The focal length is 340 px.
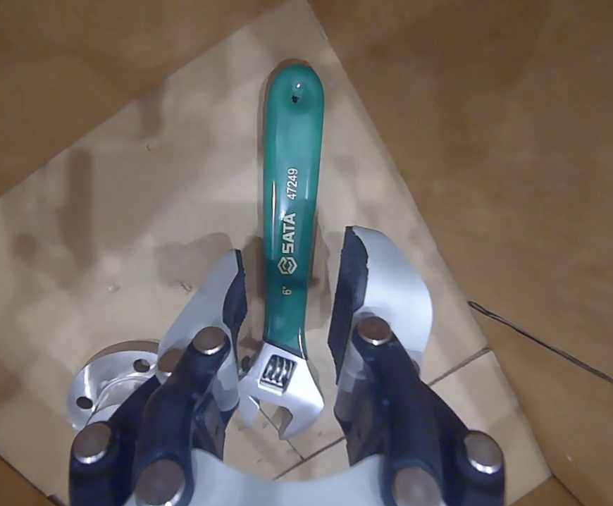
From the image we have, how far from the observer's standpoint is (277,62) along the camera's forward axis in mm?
127

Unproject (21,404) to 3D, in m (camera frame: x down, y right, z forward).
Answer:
(0.067, -0.126, 0.137)

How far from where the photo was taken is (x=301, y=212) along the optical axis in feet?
0.43

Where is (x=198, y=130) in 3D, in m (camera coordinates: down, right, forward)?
(-0.046, -0.042, 0.127)

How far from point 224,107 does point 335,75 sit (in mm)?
45

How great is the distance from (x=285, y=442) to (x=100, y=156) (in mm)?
154

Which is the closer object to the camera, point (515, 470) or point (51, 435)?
point (51, 435)

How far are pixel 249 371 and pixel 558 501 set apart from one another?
0.21m

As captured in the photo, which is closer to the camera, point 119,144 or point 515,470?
point 119,144

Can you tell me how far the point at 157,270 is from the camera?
136 millimetres

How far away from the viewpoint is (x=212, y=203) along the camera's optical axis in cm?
13.4

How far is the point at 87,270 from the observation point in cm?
13.1

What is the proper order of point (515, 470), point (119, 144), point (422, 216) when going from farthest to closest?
point (515, 470) → point (422, 216) → point (119, 144)

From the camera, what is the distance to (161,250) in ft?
0.44

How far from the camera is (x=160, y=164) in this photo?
0.13 metres

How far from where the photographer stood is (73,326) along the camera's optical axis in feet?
0.44

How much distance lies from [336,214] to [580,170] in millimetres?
86
